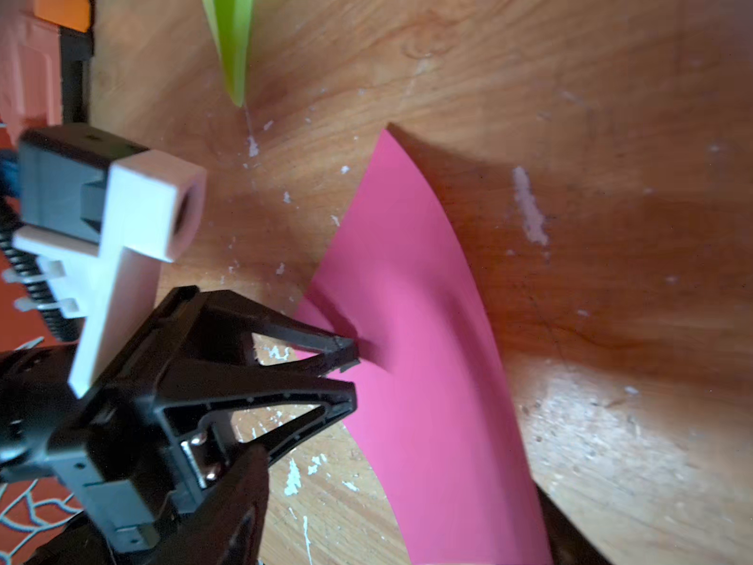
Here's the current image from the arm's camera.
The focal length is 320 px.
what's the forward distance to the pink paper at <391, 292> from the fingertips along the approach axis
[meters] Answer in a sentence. The approach depth from the fingertips to the pink paper at <391, 292> is about 0.078 meters.
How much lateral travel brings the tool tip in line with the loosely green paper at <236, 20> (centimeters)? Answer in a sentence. Laterally, the loosely green paper at <236, 20> lies away from the gripper tips by 8.5 centimeters left.
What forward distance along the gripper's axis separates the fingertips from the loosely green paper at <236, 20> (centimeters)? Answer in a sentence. In the pointing direction, the distance still to close between the jaws and the loosely green paper at <236, 20> is 17.3 centimeters.
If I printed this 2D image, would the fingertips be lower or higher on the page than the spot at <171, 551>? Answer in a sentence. In the 2D image, the fingertips appear higher than the spot at <171, 551>.
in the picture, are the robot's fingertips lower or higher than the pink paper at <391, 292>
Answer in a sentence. The robot's fingertips are lower in the picture.
